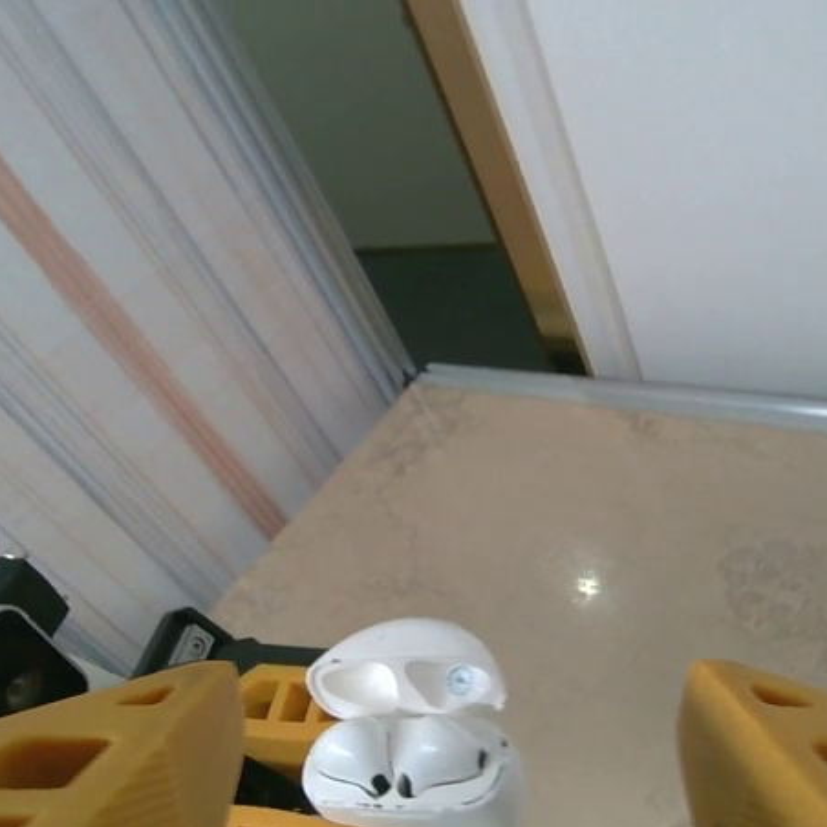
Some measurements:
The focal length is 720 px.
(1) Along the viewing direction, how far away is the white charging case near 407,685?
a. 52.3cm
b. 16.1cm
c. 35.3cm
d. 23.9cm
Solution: b.
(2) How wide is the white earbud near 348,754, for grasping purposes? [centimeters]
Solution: 1.6cm
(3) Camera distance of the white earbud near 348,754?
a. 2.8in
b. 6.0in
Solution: b.
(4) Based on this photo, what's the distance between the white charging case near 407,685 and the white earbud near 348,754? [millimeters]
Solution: 19mm
